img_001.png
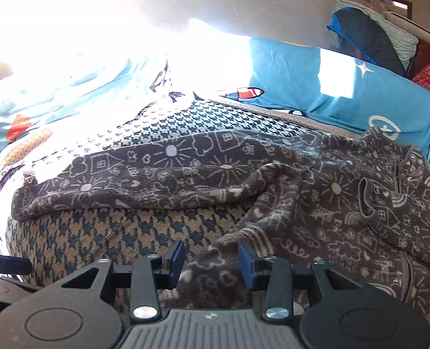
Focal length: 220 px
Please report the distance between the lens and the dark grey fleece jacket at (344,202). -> 9.8 inches
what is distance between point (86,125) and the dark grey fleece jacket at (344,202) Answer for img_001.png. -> 18.0 inches
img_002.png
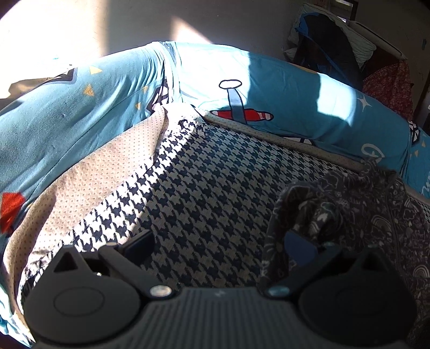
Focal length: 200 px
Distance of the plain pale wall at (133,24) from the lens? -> 15.8 inches
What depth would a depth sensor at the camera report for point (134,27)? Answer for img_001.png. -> 23.7 inches
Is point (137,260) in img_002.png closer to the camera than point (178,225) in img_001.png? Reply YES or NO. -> YES
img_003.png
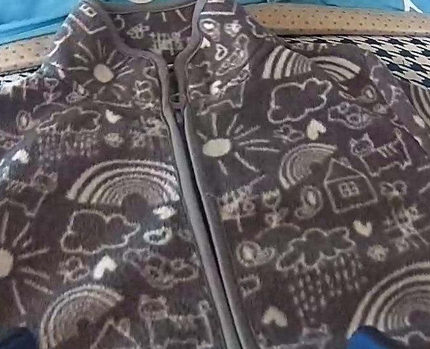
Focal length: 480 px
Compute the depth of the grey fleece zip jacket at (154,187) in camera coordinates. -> 10.4 inches
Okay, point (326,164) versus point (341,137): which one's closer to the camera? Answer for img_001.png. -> point (326,164)
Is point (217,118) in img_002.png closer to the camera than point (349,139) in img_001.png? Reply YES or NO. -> NO
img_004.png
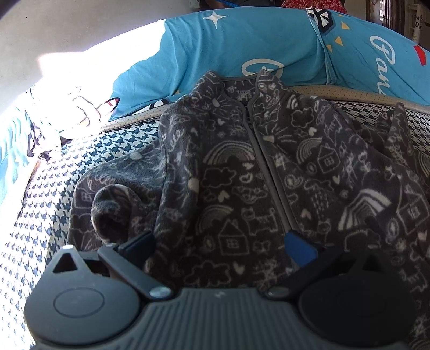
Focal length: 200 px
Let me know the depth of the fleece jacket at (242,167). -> 8.4 inches
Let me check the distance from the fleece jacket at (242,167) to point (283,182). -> 1.9 inches
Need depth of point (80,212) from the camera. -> 7.7 inches
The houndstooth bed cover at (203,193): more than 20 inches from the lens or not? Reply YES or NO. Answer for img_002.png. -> NO
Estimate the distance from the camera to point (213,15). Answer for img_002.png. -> 23.5 inches
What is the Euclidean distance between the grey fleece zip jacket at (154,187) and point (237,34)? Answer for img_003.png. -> 5.0 inches
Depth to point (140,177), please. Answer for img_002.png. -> 11.3 inches
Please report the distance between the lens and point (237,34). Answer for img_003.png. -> 12.6 inches
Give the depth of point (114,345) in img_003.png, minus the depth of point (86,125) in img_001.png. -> -7.1 inches
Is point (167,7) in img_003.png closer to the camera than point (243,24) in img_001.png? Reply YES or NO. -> YES
